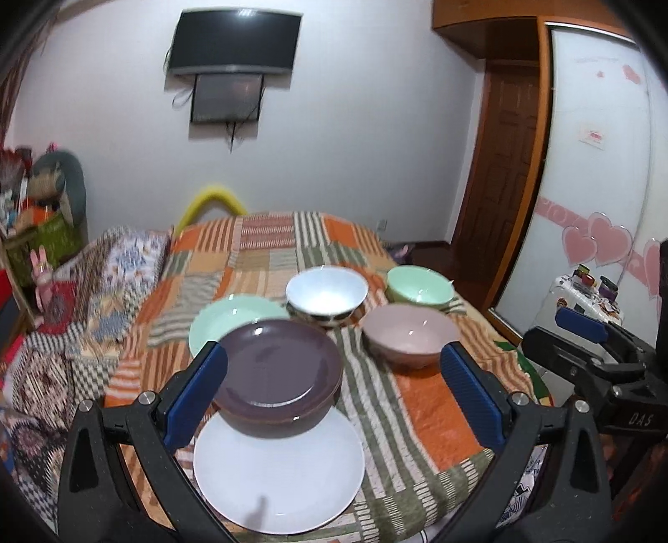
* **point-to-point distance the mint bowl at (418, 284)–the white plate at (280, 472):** 459 mm
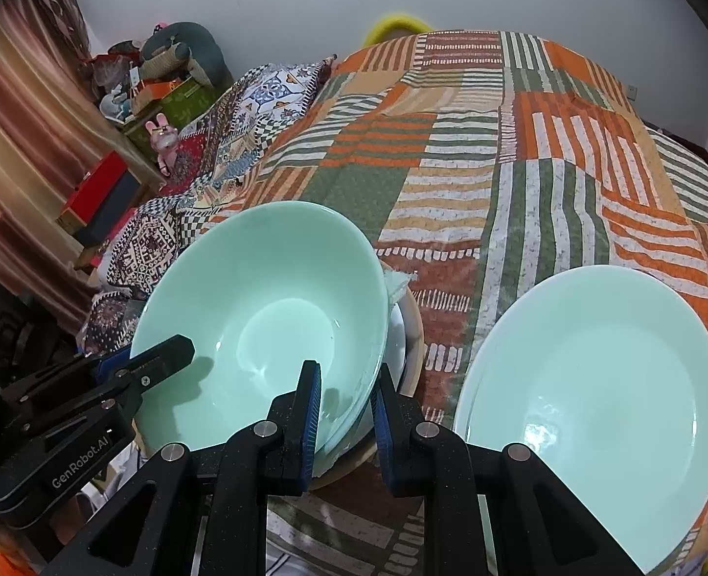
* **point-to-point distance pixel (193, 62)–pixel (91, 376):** 1625 mm
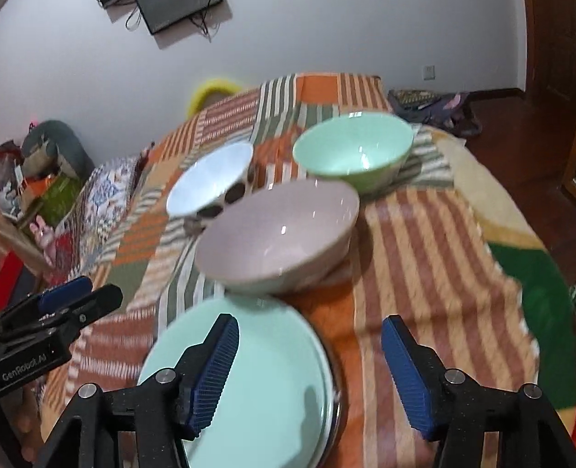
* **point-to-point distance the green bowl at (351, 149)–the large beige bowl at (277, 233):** 161 mm
